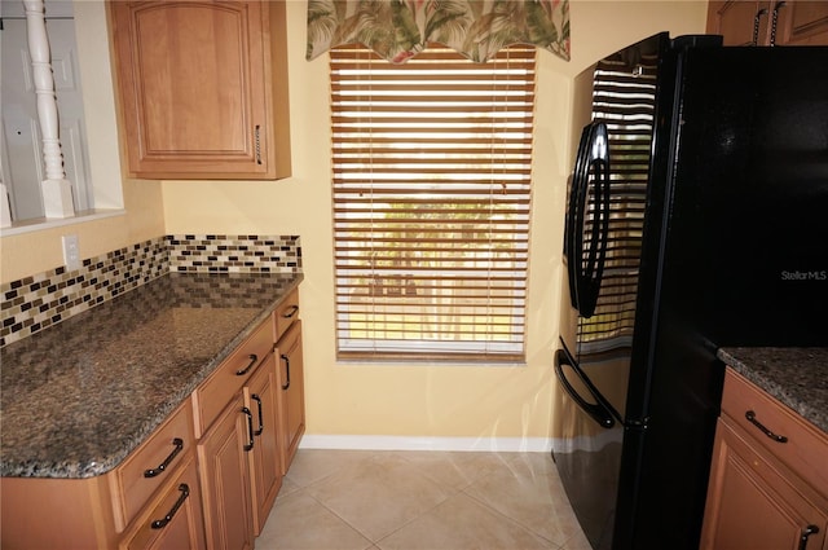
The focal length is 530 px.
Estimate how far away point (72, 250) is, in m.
1.80
